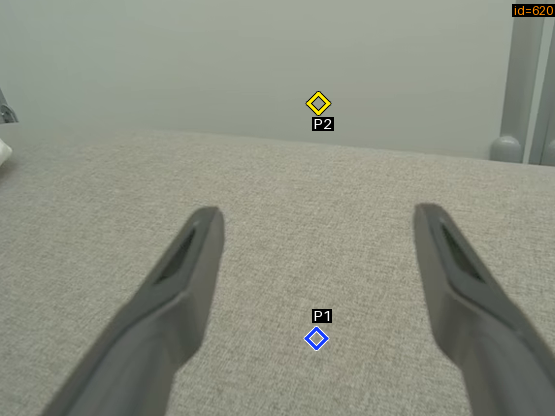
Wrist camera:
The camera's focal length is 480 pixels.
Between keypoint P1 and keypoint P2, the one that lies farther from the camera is keypoint P2.
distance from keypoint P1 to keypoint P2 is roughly 54.0 cm
